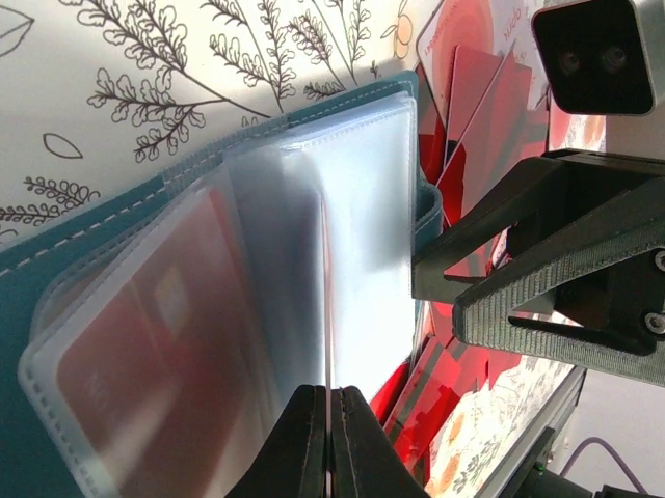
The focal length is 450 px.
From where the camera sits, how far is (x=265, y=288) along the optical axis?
119mm

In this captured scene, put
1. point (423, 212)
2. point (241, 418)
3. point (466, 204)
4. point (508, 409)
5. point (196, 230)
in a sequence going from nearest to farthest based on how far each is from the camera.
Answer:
point (196, 230) < point (241, 418) < point (423, 212) < point (466, 204) < point (508, 409)

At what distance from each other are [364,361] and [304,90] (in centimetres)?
8.8

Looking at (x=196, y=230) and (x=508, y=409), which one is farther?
(x=508, y=409)

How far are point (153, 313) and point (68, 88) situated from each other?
0.152ft

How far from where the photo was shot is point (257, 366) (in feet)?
0.405

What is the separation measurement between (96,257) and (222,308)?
0.107 ft

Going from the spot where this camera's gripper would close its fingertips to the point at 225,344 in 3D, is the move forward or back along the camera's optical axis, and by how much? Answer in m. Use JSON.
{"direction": "forward", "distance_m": 0.017}

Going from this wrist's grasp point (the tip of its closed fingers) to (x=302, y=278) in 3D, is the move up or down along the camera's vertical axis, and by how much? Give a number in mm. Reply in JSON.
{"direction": "up", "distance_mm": 26}

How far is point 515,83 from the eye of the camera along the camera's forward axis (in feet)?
0.734

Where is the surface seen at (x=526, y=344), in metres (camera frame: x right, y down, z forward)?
(0.061, 0.030, 0.142)

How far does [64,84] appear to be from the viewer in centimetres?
7.6

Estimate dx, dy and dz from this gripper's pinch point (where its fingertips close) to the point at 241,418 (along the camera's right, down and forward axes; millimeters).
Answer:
(-24, 13, 28)

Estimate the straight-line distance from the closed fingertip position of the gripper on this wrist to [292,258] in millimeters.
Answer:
40

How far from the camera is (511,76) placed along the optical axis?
21.7 cm

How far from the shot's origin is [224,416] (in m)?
0.117

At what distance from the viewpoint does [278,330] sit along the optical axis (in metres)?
0.125

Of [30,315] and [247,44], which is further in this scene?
[247,44]

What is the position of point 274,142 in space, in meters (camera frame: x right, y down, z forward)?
(-0.014, -0.025, 0.105)

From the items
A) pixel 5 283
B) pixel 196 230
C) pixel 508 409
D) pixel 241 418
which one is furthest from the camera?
pixel 508 409

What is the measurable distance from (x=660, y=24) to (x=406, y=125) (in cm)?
8.0

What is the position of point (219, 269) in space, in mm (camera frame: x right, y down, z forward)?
(-27, 5, 107)

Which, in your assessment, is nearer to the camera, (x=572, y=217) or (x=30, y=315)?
(x=30, y=315)

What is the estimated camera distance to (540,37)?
0.167m

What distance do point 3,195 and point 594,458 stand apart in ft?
2.975

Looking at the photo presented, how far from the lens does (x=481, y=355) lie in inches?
11.07
